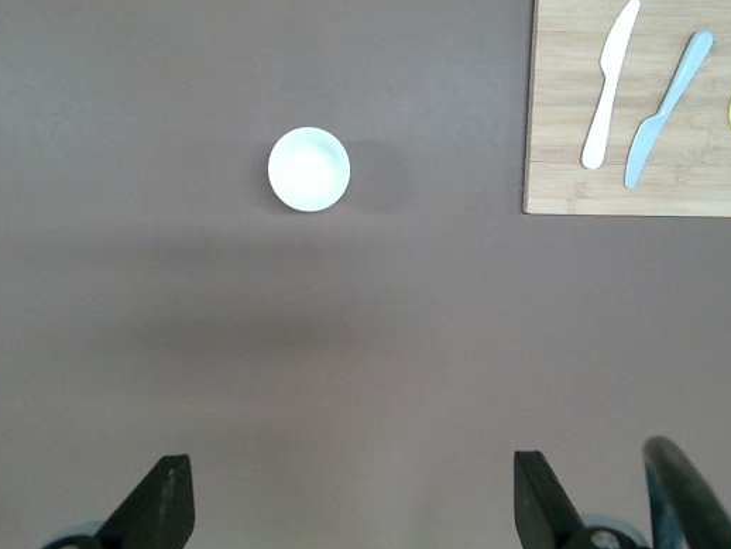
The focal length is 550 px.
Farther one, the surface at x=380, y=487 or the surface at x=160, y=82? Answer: The surface at x=380, y=487 is the more distant one.
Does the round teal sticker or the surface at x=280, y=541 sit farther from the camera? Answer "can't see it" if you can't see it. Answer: can't see it
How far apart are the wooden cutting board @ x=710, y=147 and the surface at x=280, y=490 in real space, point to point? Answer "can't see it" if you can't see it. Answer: Just about 24.4 inches.
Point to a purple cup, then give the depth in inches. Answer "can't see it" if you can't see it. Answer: can't see it
